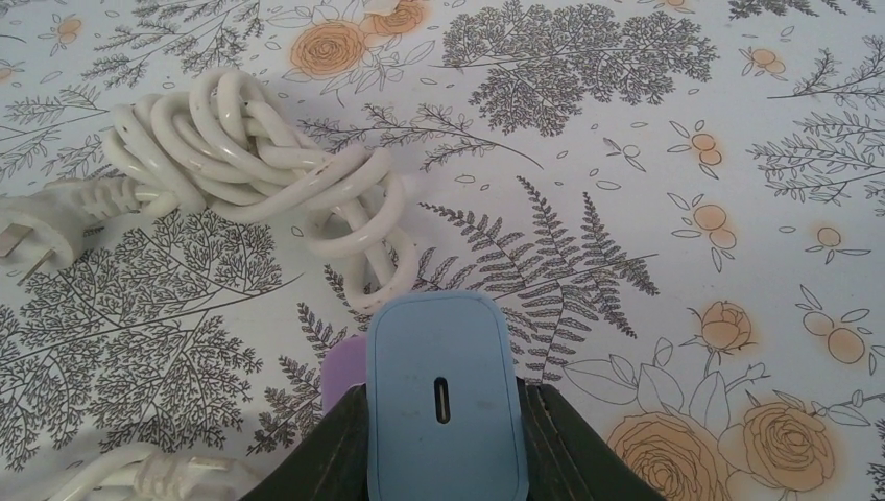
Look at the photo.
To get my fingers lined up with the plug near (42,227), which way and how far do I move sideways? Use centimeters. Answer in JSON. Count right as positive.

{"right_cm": -16.1}

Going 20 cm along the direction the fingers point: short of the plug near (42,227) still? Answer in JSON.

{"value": false}

